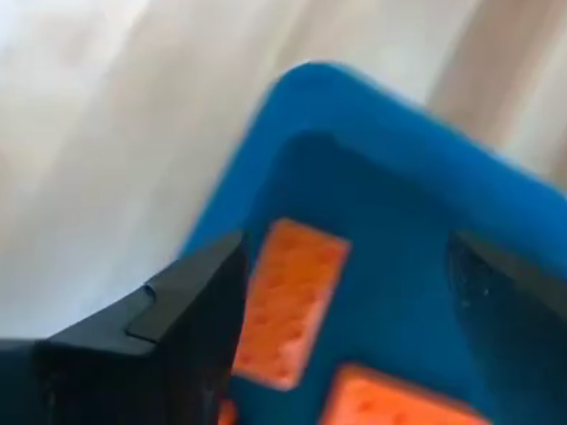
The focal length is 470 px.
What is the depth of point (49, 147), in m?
0.20
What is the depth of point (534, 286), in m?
0.08
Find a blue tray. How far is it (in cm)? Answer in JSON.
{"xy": [349, 165], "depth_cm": 21.5}
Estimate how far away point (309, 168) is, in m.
0.21
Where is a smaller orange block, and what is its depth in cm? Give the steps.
Pixel: (302, 257)
Edge pixels: (257, 380), (312, 229)
Apparent size = √((312 - 257)² + (380 - 229)²) = 161 px
Real size ≈ 6.5 cm
Depth = focal length × real size / apparent size = 470 × 6.5 / 161 = 19.0 cm
